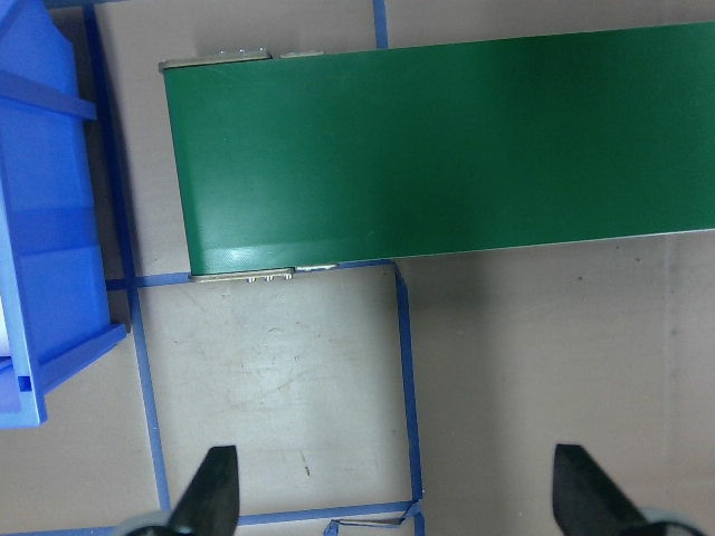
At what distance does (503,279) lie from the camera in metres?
0.47

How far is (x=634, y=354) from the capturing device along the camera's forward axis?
0.48 m

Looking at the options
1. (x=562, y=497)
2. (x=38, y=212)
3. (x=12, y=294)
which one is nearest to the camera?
(x=562, y=497)

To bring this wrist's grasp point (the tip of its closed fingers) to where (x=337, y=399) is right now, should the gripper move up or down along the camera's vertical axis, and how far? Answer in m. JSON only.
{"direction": "down", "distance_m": 0.062}

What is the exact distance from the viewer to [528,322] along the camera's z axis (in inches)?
18.58

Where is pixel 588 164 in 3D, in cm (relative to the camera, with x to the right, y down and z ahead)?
(16.8, -7.8, 38.3)

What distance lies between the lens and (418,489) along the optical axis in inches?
19.42

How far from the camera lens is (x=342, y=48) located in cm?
43.5

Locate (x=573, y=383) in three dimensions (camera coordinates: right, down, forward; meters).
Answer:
(0.198, 0.105, 0.481)

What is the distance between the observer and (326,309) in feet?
1.53

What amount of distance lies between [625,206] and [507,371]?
0.588 ft

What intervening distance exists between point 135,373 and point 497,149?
36.9cm

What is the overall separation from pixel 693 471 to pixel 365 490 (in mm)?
315

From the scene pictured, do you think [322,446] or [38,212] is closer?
[38,212]

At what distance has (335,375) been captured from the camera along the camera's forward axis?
0.48 m

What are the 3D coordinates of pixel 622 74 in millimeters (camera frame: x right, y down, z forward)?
(190, -142, 375)

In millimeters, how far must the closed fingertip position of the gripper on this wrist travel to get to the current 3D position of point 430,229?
248

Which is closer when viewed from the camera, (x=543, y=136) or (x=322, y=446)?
(x=543, y=136)

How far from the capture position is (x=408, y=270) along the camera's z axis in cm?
46.3

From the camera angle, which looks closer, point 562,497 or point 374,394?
point 562,497

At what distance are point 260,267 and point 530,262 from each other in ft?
0.78

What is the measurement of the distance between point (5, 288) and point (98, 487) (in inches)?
10.15

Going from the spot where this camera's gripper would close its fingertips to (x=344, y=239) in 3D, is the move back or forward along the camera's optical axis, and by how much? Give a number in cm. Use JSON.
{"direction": "forward", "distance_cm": 22.9}

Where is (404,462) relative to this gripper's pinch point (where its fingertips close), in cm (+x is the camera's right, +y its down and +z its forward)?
(3.0, 12.5, 32.9)

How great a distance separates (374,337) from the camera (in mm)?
472

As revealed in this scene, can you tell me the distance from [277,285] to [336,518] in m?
0.23

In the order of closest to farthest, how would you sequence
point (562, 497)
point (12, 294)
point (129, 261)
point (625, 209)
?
1. point (562, 497)
2. point (12, 294)
3. point (625, 209)
4. point (129, 261)
